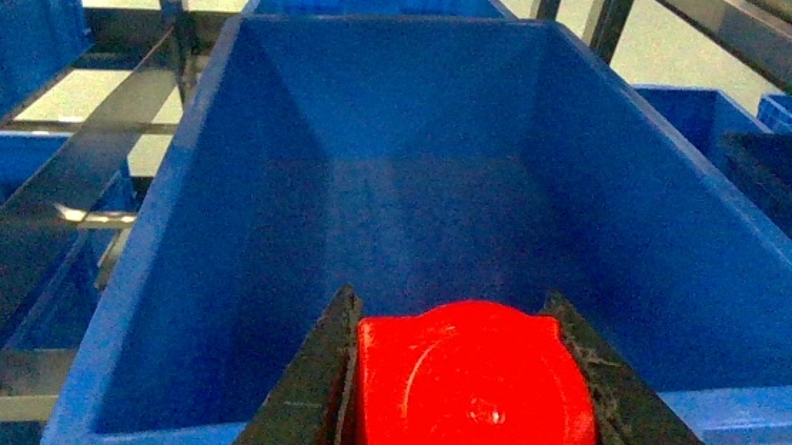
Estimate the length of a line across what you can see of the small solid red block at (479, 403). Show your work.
Actual span ~ 2.9 cm
Endpoints: (358, 403), (590, 403)
Span in the image = 590 - 358 = 232 px
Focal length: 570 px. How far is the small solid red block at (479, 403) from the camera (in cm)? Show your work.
Distance from the camera = focal length * actual span / span in the image = 570 * 2.9 / 232 = 7.1 cm
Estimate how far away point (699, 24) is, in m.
0.782
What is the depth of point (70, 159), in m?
0.606
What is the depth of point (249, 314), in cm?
47.1
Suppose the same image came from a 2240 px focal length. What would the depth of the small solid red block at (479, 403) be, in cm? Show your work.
Distance from the camera = focal length * actual span / span in the image = 2240 * 2.9 / 232 = 28.0 cm
